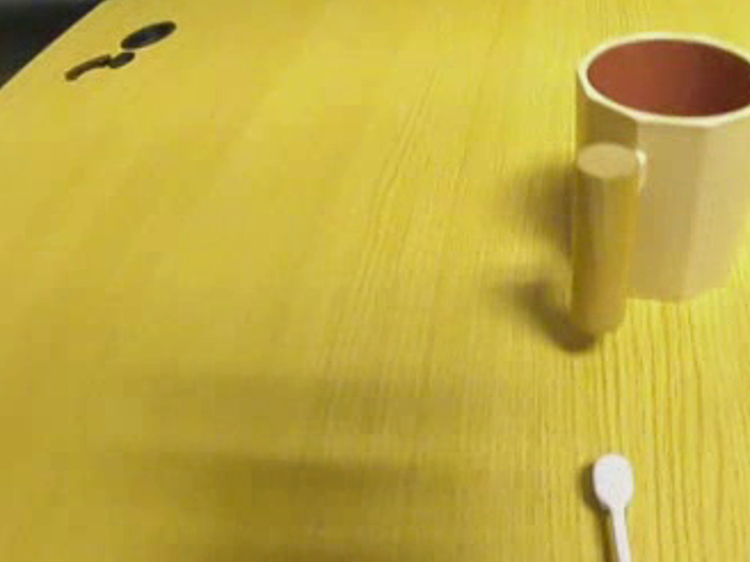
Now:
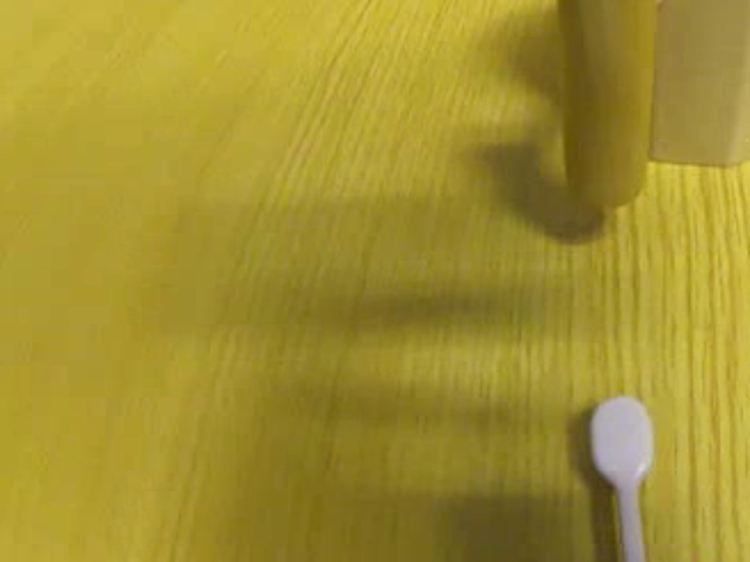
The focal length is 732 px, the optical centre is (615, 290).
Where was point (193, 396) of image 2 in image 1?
[297, 459]
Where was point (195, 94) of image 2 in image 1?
[263, 219]
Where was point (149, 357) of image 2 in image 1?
[257, 429]
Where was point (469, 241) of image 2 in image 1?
[502, 352]
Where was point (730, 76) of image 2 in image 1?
[683, 240]
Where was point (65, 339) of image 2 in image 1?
[177, 413]
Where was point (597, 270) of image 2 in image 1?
[591, 372]
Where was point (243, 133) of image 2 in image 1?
[311, 258]
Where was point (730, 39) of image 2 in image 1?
[684, 218]
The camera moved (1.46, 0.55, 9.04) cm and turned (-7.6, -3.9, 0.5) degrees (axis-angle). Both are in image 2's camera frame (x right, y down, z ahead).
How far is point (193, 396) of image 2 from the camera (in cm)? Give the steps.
Same point in image 1: (297, 459)
Lens distortion: too large to triangulate
Depth by eye ≈ 17.7 cm
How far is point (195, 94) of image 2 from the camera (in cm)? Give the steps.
Same point in image 1: (263, 219)
Lens distortion: too large to triangulate
Depth by eye ≈ 25.4 cm
